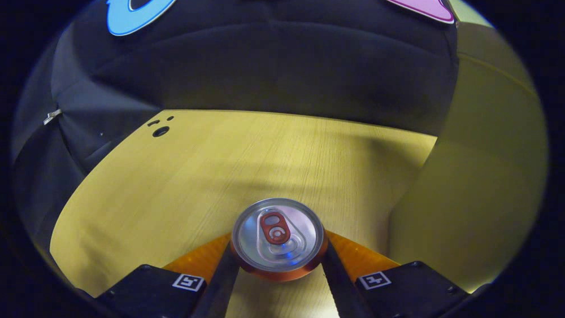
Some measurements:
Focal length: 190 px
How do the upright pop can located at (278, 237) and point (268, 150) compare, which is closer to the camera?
The upright pop can located at (278, 237).

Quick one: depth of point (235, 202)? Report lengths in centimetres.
About 25.7 cm.

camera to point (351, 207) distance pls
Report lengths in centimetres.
About 24.0 cm.

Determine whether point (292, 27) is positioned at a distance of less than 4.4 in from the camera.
Nope.

